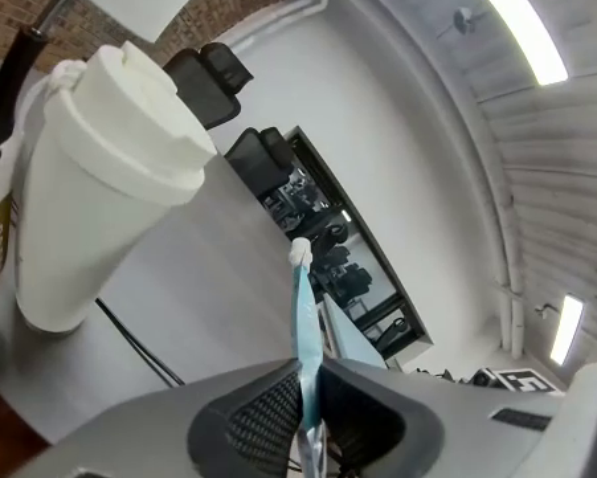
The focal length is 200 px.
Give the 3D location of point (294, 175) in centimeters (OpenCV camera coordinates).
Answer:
(-4.6, -71.4, 220.4)

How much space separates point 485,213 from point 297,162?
79.78 inches

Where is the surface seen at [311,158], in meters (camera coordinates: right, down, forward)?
(0.137, -0.870, 2.085)

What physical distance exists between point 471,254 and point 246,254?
9.659 feet

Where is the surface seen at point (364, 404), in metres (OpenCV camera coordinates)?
(0.026, 0.065, 0.061)

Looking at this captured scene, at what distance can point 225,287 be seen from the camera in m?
0.353

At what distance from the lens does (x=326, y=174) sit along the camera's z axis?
2113mm

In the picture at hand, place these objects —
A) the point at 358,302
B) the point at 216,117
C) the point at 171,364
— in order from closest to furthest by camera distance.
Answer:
the point at 171,364 < the point at 216,117 < the point at 358,302

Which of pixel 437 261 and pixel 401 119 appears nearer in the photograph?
pixel 401 119

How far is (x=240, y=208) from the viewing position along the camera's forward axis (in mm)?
745

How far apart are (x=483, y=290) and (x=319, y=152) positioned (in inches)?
122.78

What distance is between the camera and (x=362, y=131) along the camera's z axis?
70.51 inches

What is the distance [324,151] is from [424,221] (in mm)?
1331

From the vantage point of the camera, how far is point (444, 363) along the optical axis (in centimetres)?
251.6

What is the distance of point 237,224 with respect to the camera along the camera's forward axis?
625mm

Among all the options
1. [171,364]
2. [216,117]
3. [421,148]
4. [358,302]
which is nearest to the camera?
[171,364]

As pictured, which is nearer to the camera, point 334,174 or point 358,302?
point 334,174

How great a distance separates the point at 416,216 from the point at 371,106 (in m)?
1.240

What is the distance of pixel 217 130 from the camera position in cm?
170.8

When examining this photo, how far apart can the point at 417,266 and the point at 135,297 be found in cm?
254.9

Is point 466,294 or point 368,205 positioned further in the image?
point 466,294

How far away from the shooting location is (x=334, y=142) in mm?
1805

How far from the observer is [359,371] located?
8.2cm
